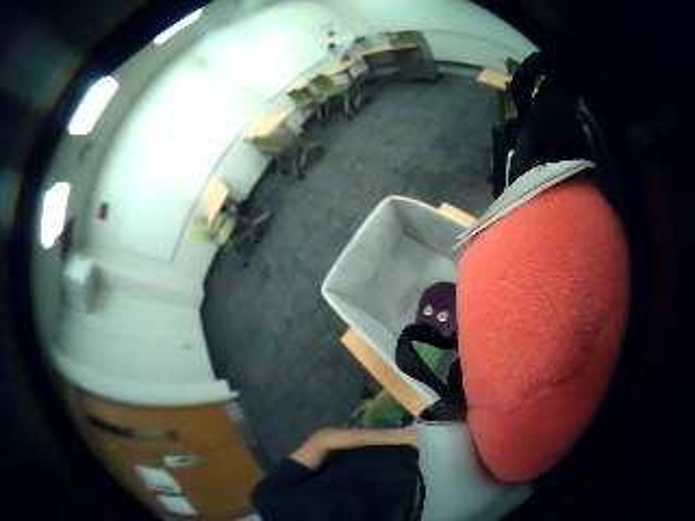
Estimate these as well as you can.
(1) Depth estimate for the point at (309,294), please.
A) 1.36m B) 2.45m C) 4.40m D) 0.76m
Solution: A)
(2) Report the point-to-point distance between the point at (342,131) and the point at (339,322).
A) 2.18m B) 1.29m
Solution: A)
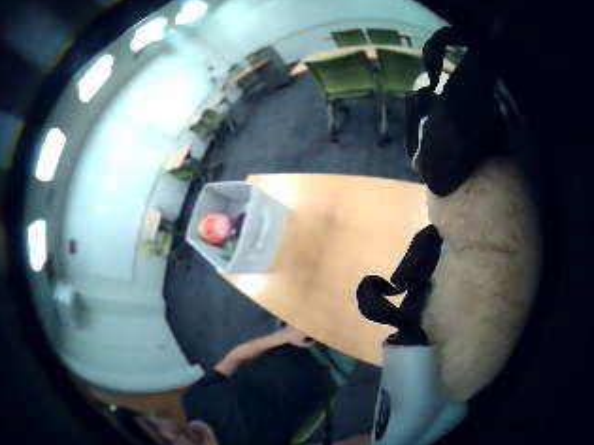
(3) Depth estimate for the point at (317,332), please.
A) 0.16m B) 0.34m
Solution: B)
(4) Report the point-to-point distance between the point at (200,215) and the point at (197,317).
A) 1.08m B) 1.92m C) 3.41m
Solution: B)
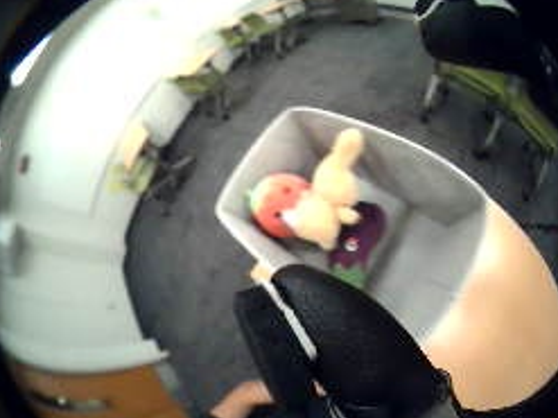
(5) Depth estimate for the point at (236,274), please.
A) 0.40m B) 2.42m C) 1.33m D) 0.73m
Solution: C)
(6) Report the point-to-point distance between the point at (269,120) and the point at (236,274).
A) 1.45m B) 0.97m C) 3.18m D) 2.15m
Solution: A)
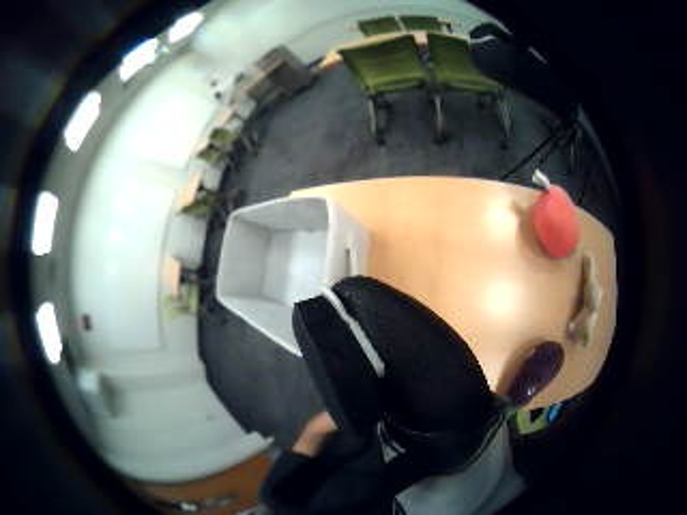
(7) Depth estimate for the point at (383,219), please.
A) 0.33m B) 0.58m
Solution: A)
(8) Report the point-to-point distance between the point at (346,241) and the point at (383,219).
A) 0.08m B) 0.05m C) 0.14m D) 0.23m
Solution: C)
